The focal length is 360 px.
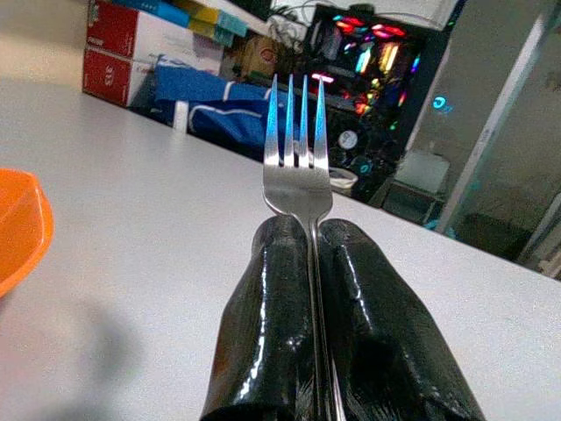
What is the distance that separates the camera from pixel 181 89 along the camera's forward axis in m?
0.703

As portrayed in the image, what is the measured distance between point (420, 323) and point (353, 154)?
0.847 metres

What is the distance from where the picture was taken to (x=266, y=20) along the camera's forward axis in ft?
3.542

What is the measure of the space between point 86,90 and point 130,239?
722 mm

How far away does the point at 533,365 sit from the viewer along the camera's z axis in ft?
0.909

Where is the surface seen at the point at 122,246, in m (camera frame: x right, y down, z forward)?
(-0.121, 0.031, 0.271)

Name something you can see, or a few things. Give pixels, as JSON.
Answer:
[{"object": "fork", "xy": [297, 145]}]

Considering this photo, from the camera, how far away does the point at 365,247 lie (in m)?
0.075

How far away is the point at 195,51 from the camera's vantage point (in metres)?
0.911

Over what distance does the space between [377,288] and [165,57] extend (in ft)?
2.710

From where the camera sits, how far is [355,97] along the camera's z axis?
43.66 inches

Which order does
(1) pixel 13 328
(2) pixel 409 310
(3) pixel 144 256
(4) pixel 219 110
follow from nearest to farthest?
1. (2) pixel 409 310
2. (1) pixel 13 328
3. (3) pixel 144 256
4. (4) pixel 219 110

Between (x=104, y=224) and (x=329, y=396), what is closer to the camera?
(x=329, y=396)

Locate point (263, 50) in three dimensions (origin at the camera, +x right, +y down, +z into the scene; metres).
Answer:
(-0.051, -0.485, 1.097)

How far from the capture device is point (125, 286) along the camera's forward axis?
23.1cm

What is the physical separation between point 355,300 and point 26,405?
0.158 meters

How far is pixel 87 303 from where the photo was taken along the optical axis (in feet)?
0.681

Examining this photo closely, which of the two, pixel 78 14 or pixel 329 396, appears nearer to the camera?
pixel 329 396
